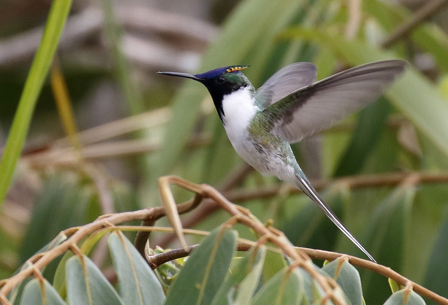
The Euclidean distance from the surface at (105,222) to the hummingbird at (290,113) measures 101mm.
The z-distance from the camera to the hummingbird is 287mm.
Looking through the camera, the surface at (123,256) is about 209mm away.
